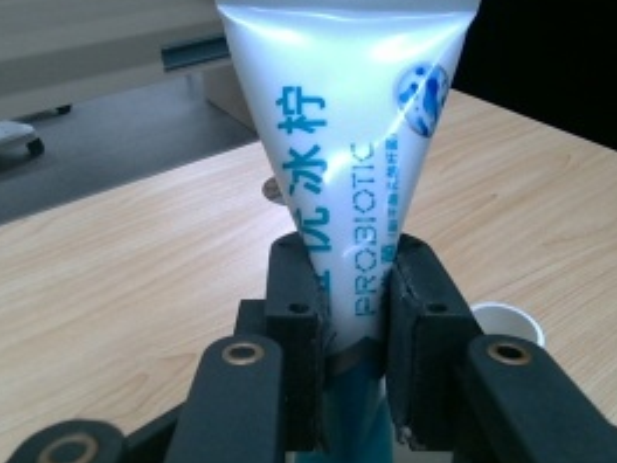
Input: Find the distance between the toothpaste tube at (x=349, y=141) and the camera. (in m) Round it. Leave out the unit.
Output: 0.08
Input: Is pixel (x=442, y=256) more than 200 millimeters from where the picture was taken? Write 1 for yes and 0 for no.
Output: 1
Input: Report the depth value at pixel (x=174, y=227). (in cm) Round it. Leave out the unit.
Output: 35
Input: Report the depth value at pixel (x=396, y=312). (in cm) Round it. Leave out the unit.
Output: 9
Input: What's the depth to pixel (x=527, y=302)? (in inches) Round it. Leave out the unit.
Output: 11
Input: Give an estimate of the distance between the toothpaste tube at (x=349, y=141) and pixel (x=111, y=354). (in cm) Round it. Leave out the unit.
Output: 22
